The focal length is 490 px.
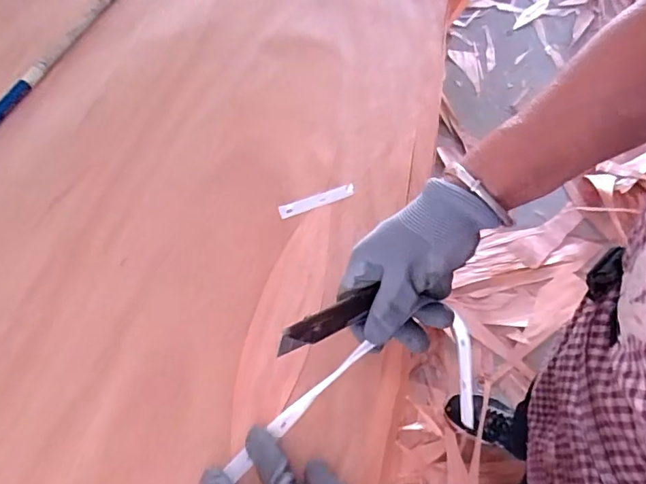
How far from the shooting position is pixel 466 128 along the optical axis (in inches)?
60.11

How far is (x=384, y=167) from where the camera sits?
48.9 cm

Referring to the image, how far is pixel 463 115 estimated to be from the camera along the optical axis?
1562 mm

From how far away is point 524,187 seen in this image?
1.064 ft

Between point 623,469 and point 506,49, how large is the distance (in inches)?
64.91

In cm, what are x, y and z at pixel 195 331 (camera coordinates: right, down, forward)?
(-10.6, 7.4, 41.1)

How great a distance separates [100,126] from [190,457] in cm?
34.6

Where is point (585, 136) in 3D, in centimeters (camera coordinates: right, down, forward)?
(16.9, -6.8, 31.0)

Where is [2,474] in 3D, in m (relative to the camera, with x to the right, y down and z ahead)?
(-0.236, 0.172, 0.370)

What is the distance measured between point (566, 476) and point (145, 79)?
0.615 meters

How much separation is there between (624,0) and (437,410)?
1693 millimetres

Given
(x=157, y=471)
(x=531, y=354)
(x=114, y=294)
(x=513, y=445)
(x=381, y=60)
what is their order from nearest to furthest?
1. (x=157, y=471)
2. (x=114, y=294)
3. (x=381, y=60)
4. (x=513, y=445)
5. (x=531, y=354)

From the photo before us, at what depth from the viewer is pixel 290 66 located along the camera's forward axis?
55.5 cm

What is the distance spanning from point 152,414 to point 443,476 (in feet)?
2.801

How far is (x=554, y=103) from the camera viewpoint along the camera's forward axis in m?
0.306

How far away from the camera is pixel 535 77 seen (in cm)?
160.2

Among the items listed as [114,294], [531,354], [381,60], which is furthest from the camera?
[531,354]

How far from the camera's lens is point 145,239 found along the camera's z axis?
0.456 metres

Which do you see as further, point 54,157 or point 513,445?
point 513,445

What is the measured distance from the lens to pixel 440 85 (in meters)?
0.548

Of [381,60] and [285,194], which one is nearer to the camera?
[285,194]

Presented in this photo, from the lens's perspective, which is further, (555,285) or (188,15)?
(555,285)

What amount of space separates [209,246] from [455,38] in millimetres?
1565
